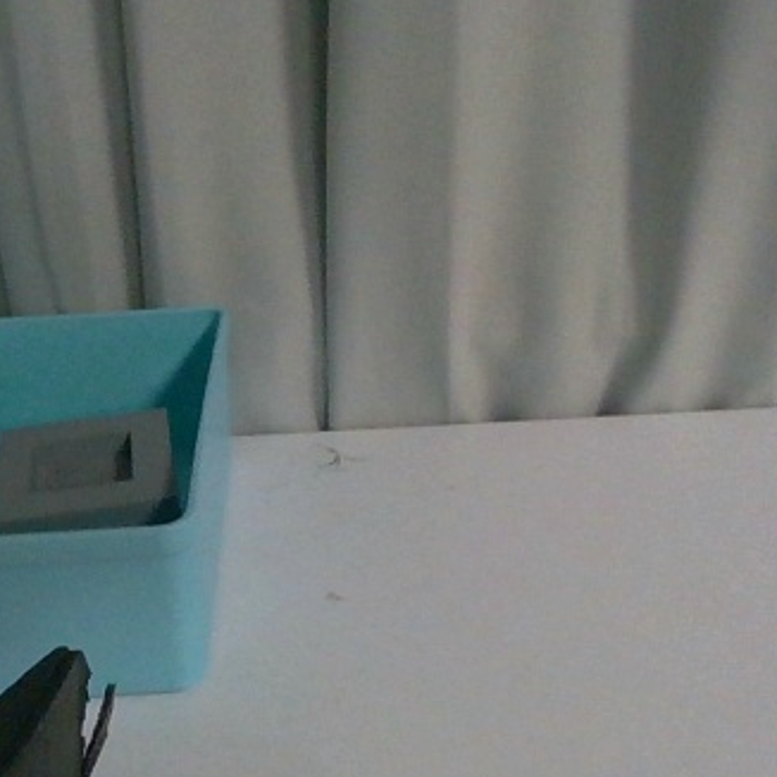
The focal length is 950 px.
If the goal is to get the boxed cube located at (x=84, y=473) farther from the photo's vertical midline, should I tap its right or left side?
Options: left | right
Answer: right
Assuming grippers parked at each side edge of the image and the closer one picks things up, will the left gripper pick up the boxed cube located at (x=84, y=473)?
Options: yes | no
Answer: yes
